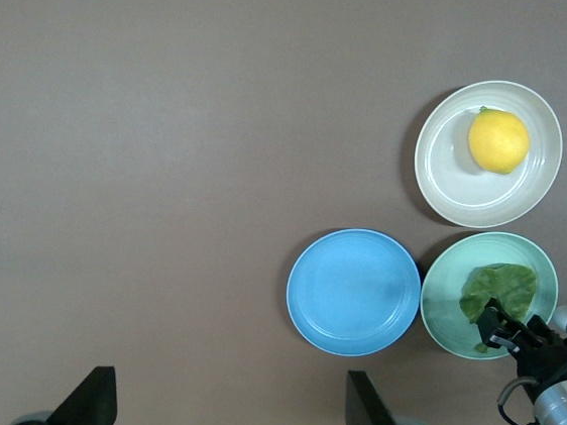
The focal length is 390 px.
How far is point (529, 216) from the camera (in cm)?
56.5
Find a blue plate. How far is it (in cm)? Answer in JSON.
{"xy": [355, 283], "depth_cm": 59.3}
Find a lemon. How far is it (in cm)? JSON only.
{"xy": [498, 136], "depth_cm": 48.8}
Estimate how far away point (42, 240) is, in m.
0.61
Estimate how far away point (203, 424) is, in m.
0.66
